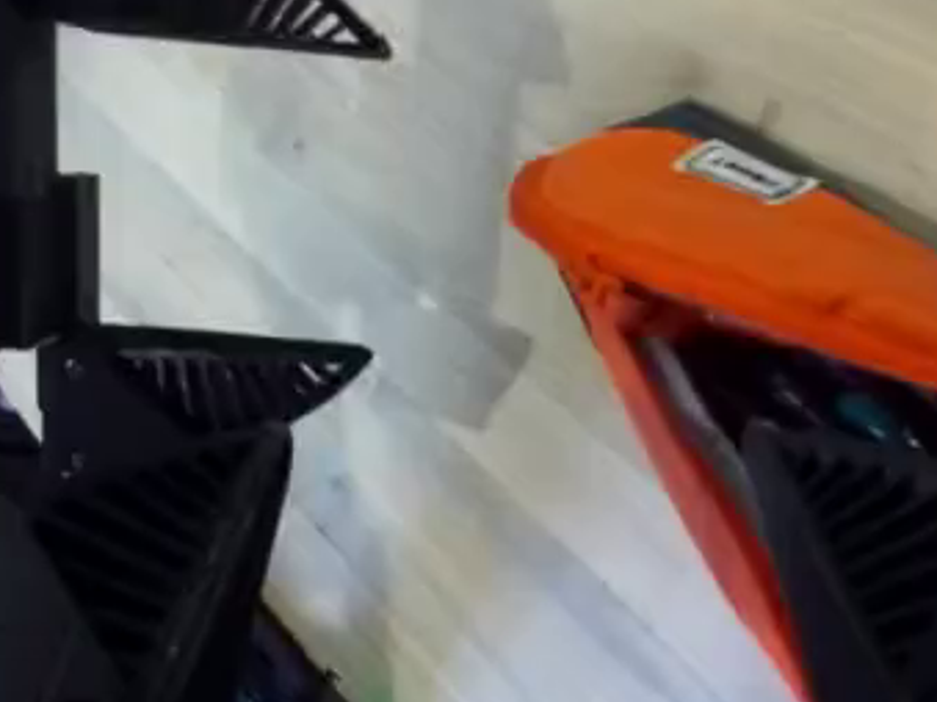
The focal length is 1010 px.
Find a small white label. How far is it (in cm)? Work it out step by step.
Position in the image: (717, 161)
Opposite edges: (691, 152), (800, 193)
Size in the image = √((800 - 691)² + (193 - 152)²) = 116 px
Real size ≈ 3.6 cm
Depth = focal length · real size / size in the image = 1010 · 3.6 / 116 = 31.3 cm
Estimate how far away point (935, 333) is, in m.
0.217
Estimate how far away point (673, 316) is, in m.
0.261
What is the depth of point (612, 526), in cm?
37.9
